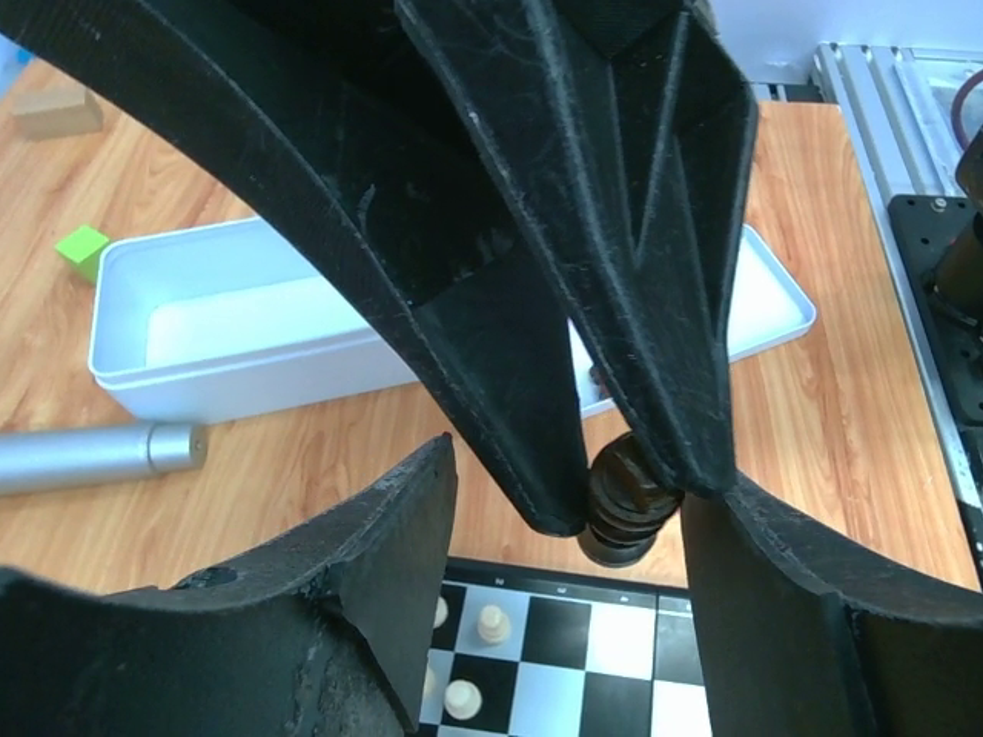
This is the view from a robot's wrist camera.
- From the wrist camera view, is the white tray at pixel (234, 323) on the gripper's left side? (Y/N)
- Y
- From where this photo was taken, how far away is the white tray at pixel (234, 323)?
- 16.9 in
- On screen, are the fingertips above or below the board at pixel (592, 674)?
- above
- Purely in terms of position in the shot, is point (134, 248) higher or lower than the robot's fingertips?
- higher
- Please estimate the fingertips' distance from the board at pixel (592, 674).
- 8.2 in
